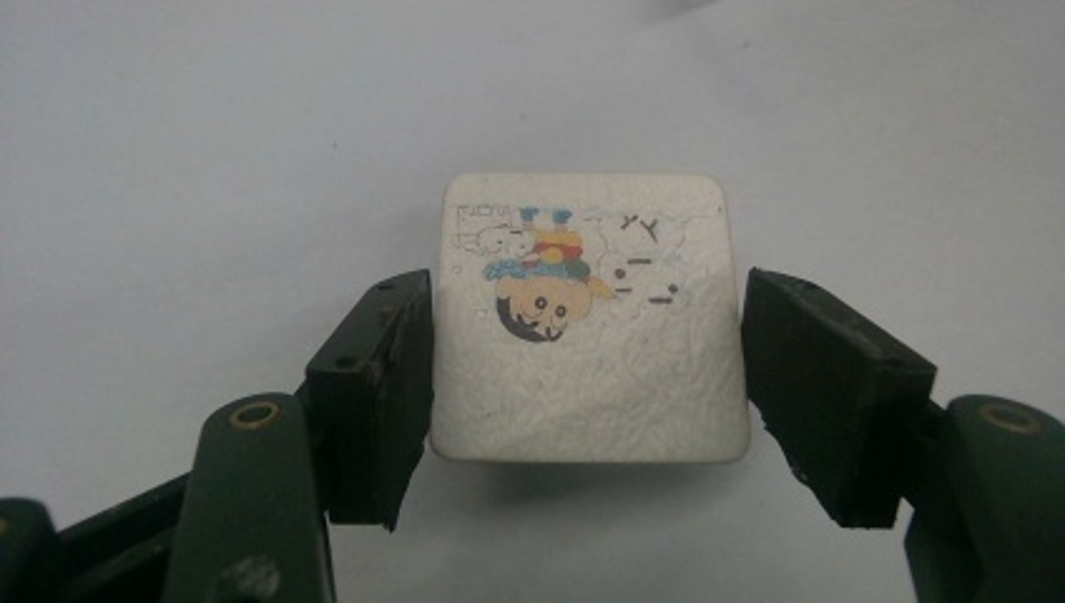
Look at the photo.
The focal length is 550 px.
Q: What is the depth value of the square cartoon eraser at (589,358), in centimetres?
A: about 8.9cm
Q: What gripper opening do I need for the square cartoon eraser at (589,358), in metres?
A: about 0.051m
